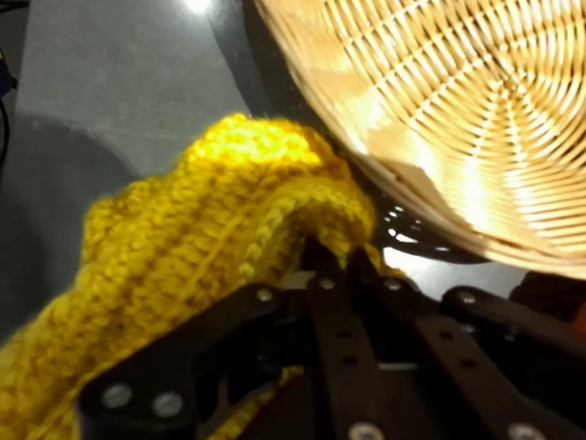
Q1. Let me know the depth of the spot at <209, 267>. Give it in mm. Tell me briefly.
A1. The depth is 140 millimetres.

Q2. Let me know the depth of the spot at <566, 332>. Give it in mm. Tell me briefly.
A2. The depth is 112 millimetres.

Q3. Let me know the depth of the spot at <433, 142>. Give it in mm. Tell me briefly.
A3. The depth is 185 millimetres.

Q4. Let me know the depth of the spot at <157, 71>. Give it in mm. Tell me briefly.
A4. The depth is 191 millimetres.

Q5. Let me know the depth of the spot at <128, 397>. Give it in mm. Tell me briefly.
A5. The depth is 82 millimetres.

